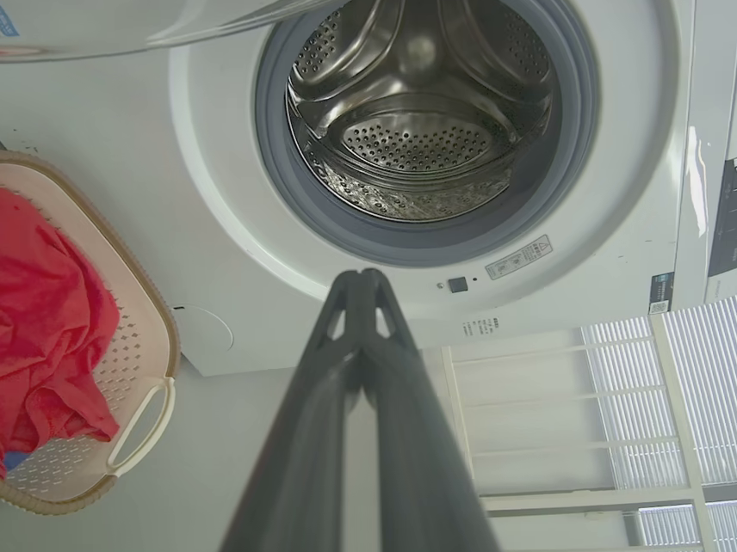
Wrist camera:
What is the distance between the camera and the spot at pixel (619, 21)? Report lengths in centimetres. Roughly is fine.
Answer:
Close to 33 cm.
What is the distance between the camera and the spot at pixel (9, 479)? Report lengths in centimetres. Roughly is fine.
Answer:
Close to 41 cm.
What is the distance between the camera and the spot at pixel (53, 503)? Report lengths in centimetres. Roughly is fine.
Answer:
Close to 35 cm.
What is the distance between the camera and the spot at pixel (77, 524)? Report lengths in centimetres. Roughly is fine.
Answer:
Close to 52 cm.
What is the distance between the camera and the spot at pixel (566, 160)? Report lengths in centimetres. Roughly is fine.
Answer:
Close to 42 cm.
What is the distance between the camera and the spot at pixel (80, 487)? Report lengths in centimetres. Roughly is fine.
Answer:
Close to 39 cm.
